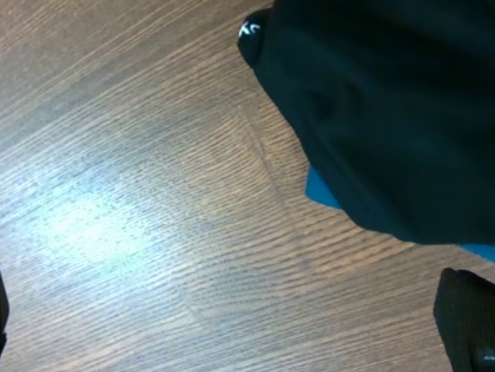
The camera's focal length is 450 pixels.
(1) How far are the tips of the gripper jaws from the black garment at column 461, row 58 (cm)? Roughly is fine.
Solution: 15 centimetres
